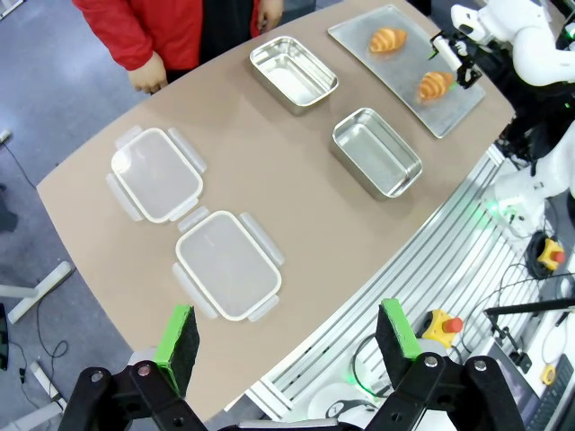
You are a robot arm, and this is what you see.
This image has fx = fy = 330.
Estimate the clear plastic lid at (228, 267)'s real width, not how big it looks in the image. About 0.132 m
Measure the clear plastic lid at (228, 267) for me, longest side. About 0.188 m
